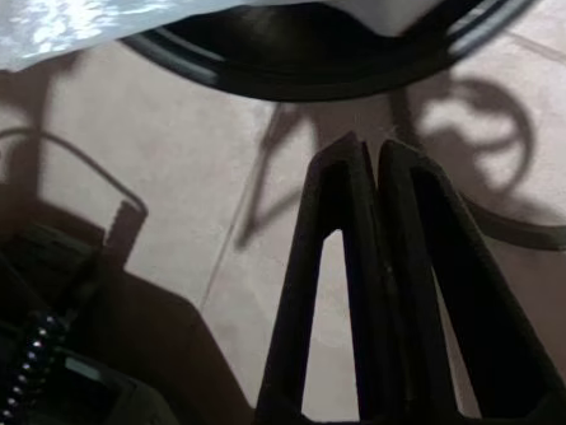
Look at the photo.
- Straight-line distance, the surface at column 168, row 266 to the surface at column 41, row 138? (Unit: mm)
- 141 mm
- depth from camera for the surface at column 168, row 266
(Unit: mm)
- 667 mm
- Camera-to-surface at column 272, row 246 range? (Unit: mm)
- 648 mm
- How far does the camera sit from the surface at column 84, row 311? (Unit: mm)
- 608 mm
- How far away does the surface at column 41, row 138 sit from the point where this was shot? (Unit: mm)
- 646 mm
